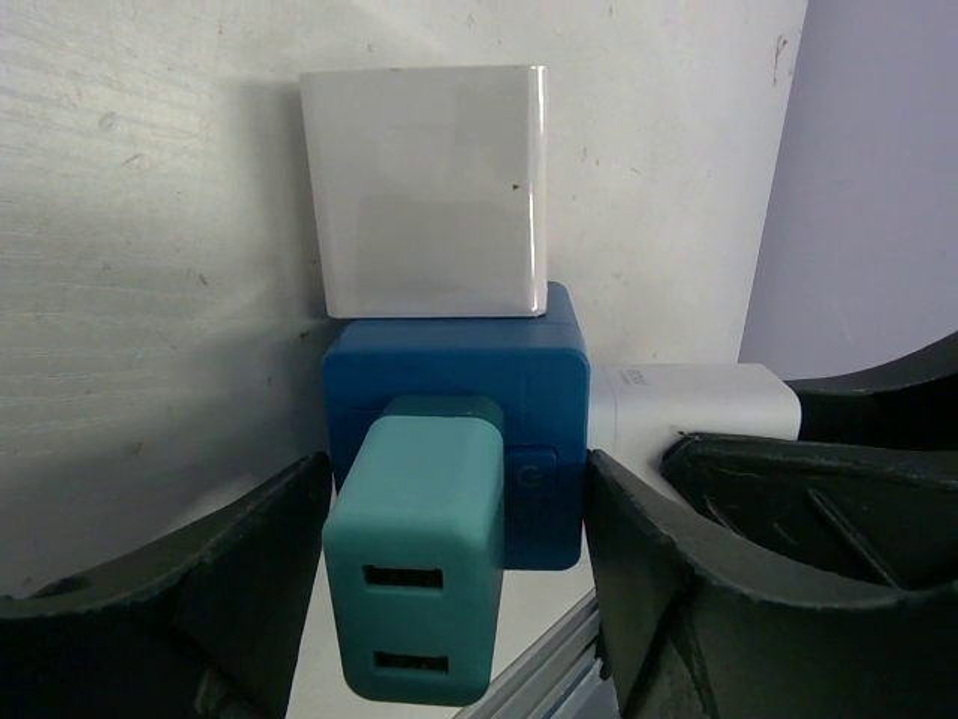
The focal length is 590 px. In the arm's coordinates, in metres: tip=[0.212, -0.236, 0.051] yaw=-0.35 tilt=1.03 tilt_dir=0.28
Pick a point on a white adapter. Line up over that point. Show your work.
White adapter: at (644, 405)
Spot straight below the gripper: (456, 460)
Gap right in the picture ≈ 0.031 m
Gap up in the picture ≈ 0.014 m
Picture right, in the arm's axes = (cos(yaw), sin(yaw)) = (cos(-0.35), sin(-0.35)) = (0.939, -0.343)
Picture up, in the arm's axes = (-sin(yaw), cos(yaw)) = (0.343, 0.939)
Move = gap right * picture right + gap up * picture up = 0.031 * (0.939, -0.343) + 0.014 * (0.343, 0.939) = (0.034, 0.003) m
New position = tip + move = (0.212, -0.236) + (0.034, 0.003) = (0.246, -0.233) m
Length of the move = sqrt(0.034^2 + 0.003^2) = 0.034 m
Lined up before moving (within 0.02 m)? 0.034 >= 0.02, so no
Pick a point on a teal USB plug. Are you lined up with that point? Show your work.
Teal USB plug: at (413, 539)
Spot straight below the gripper: (456, 460)
Gap right in the picture ≈ -0.045 m
Gap up in the picture ≈ 0.012 m, ignoring height (the point only appears below the landing spot because of the viewpoint)
Picture right, in the arm's axes = (cos(yaw), sin(yaw)) = (cos(-0.35), sin(-0.35)) = (0.939, -0.343)
Picture up, in the arm's axes = (-sin(yaw), cos(yaw)) = (0.343, 0.939)
Move = gap right * picture right + gap up * picture up = -0.045 * (0.939, -0.343) + 0.012 * (0.343, 0.939) = (-0.038, 0.027) m
New position = tip + move = (0.212, -0.236) + (-0.038, 0.027) = (0.174, -0.209) m
Length of the move = sqrt((-0.038)^2 + 0.027^2) = 0.047 m
Lined up (within 0.02 m)? 0.047 >= 0.02, so no
